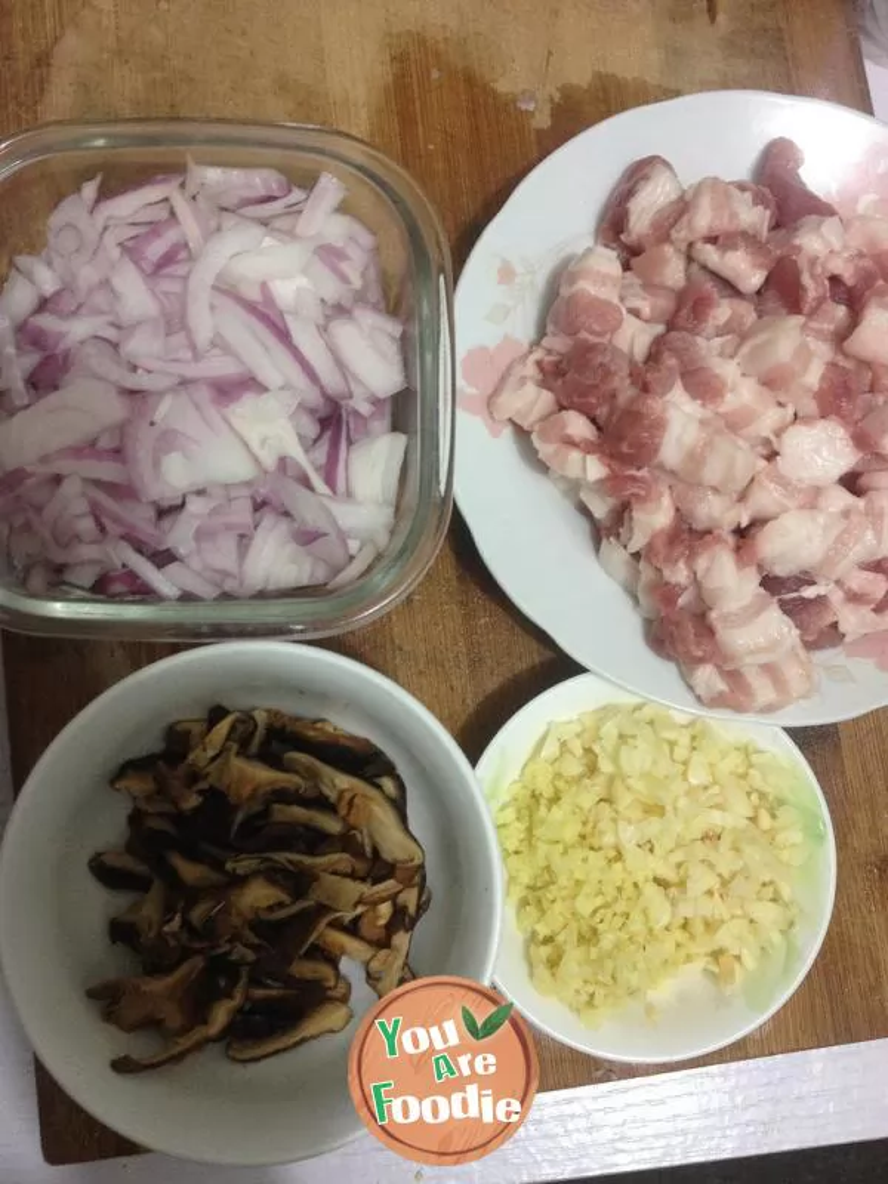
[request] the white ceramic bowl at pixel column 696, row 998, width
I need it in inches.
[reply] Looks like 4.5 in.
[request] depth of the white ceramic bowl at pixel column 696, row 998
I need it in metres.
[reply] Its depth is about 0.479 m.
